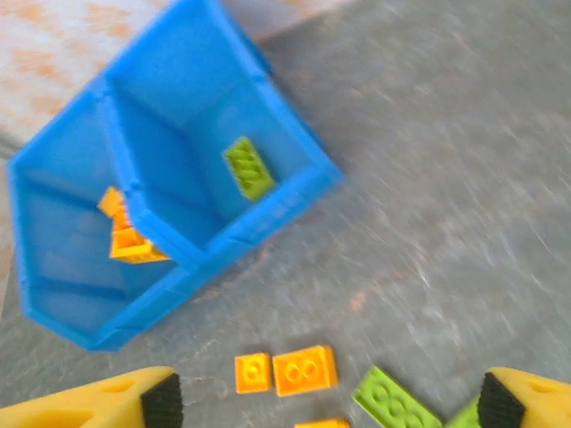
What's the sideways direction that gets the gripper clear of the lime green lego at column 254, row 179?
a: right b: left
a
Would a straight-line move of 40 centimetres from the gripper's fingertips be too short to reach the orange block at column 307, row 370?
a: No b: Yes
a
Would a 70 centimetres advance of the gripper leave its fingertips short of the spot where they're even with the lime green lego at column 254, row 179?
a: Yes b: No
b
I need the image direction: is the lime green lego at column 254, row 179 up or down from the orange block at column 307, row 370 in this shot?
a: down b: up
b
